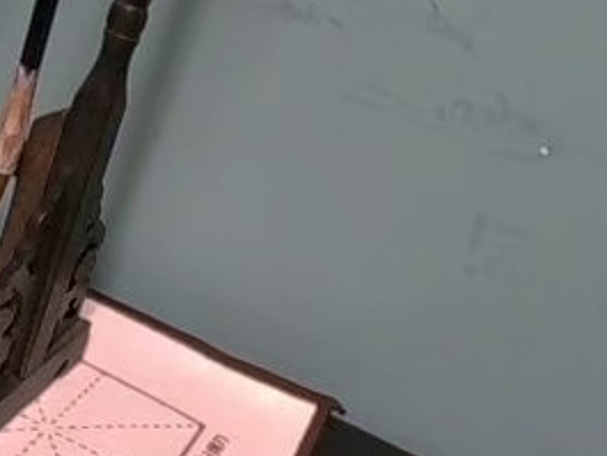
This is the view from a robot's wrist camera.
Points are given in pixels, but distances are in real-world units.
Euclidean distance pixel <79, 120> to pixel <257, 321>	6.6 in.
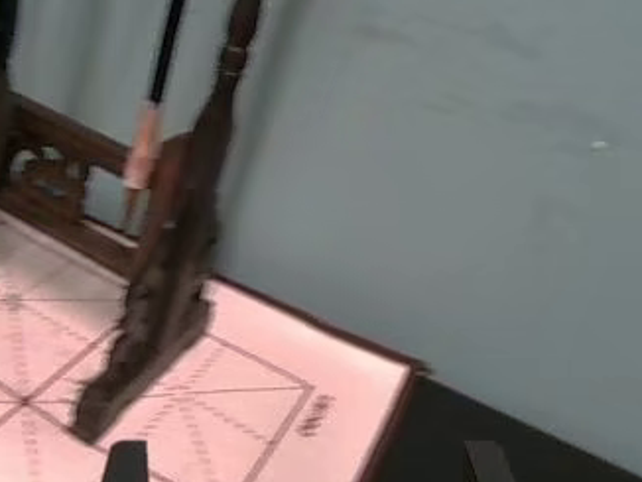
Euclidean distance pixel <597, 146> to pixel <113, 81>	10.3 in.
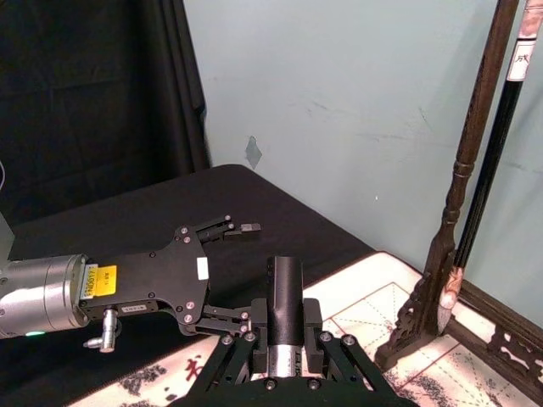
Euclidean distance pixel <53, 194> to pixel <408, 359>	30.9 in.
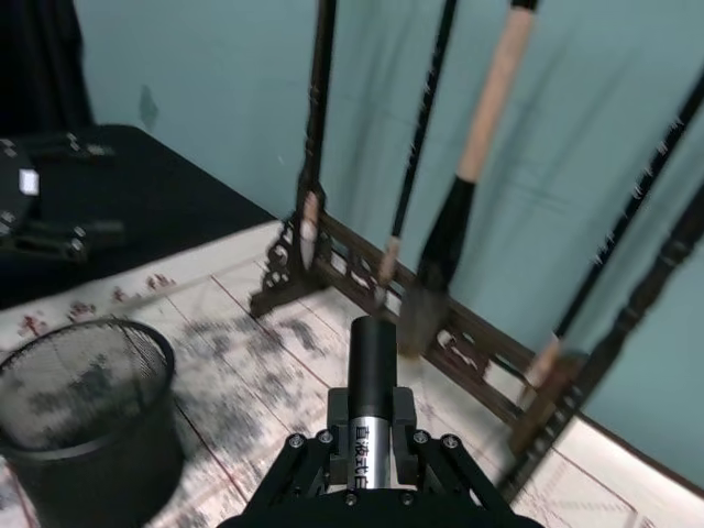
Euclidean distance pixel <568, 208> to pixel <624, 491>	8.0 in.
